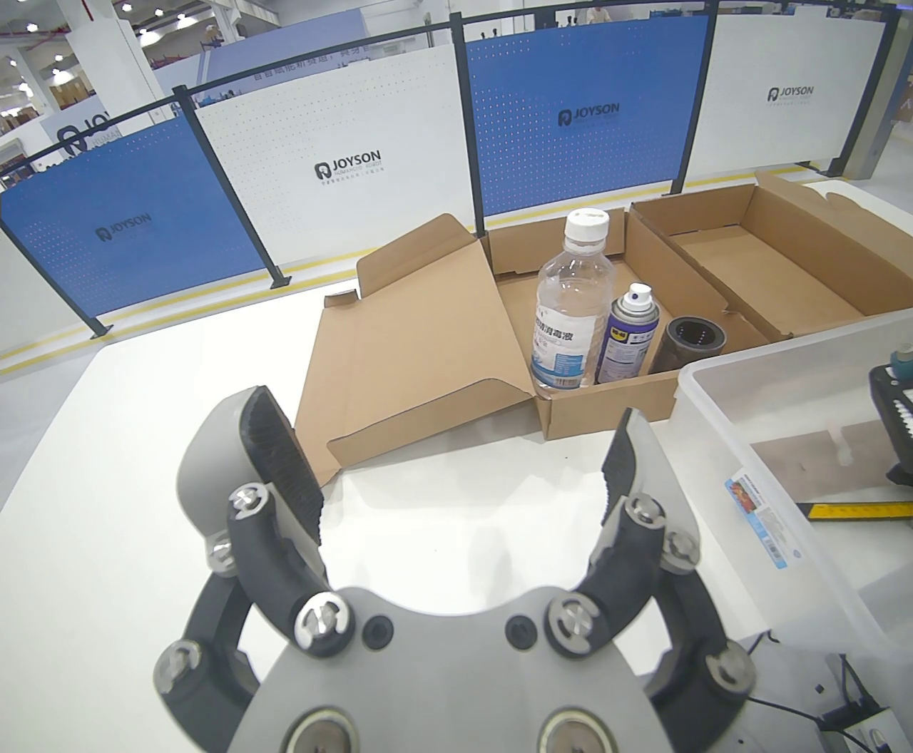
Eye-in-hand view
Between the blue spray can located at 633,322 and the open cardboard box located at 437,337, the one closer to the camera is the blue spray can.
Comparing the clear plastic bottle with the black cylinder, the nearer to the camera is the clear plastic bottle.
